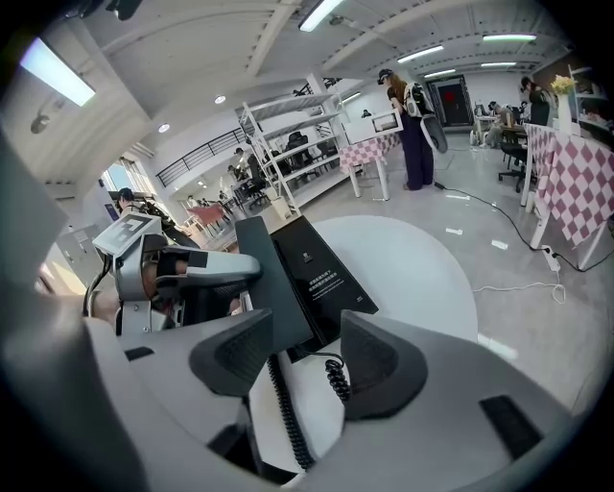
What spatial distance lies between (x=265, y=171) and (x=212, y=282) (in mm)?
2775

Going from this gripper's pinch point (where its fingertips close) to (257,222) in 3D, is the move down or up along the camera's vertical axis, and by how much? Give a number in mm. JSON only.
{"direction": "up", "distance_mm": 84}

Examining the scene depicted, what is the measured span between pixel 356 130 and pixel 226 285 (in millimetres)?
1968

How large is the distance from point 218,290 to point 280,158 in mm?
2401

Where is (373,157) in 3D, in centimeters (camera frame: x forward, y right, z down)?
(140.3, 74.5, -96.5)

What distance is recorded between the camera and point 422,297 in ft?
0.51

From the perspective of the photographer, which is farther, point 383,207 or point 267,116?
point 267,116

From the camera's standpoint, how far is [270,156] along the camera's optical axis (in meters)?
1.92

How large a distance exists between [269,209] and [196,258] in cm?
272.9

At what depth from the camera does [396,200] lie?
5.258 ft

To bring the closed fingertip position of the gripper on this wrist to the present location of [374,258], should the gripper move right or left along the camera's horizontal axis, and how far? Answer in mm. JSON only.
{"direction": "right", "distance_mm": 129}

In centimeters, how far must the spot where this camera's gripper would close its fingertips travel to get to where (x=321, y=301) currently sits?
6.9

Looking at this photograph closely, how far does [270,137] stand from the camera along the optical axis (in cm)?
217.6

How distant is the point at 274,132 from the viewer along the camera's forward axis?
1966 millimetres

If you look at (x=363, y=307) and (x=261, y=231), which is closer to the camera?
(x=363, y=307)

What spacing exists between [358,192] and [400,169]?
1.30m

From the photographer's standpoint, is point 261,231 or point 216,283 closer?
point 216,283

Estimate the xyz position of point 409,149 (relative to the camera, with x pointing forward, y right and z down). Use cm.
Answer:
(131.1, 118.9, -109.4)

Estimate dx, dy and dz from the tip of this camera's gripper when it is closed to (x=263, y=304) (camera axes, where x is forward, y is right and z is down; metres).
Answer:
(0.032, -0.038, 0.009)

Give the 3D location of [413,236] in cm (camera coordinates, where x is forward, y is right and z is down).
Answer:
(23.5, 19.9, -1.2)

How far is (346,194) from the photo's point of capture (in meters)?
2.36

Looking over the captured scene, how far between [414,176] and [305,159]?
234.2cm

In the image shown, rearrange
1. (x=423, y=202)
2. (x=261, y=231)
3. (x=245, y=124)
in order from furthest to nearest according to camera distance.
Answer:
(x=245, y=124) → (x=423, y=202) → (x=261, y=231)

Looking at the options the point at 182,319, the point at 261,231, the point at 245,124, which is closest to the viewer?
the point at 182,319

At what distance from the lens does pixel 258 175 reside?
317.2cm

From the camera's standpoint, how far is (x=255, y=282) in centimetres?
15.3

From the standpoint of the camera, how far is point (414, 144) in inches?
48.75
